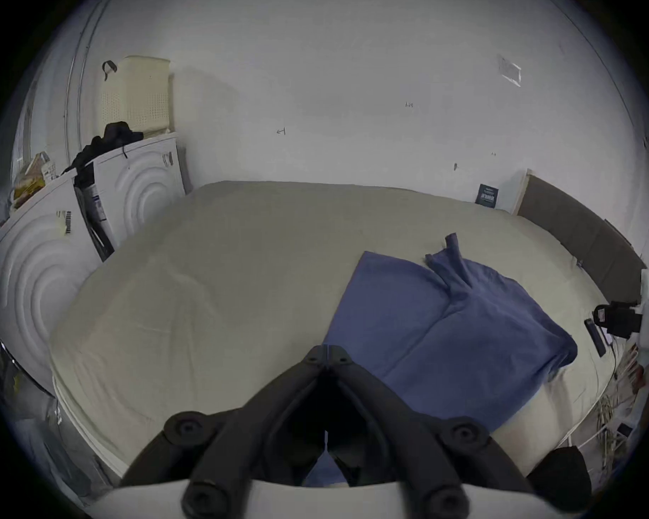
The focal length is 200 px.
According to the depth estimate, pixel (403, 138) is 88.4 centimeters from the camera.
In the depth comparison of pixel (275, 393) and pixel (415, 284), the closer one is pixel (275, 393).
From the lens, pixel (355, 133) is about 89.5 centimeters away.
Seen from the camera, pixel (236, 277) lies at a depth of 37.3 centimeters.
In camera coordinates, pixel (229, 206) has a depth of 69.0 centimeters.
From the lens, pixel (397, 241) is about 51.2 centimeters away.
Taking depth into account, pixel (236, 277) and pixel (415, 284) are 35.9 centimeters apart.
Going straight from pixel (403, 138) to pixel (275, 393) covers 115.2 centimeters.
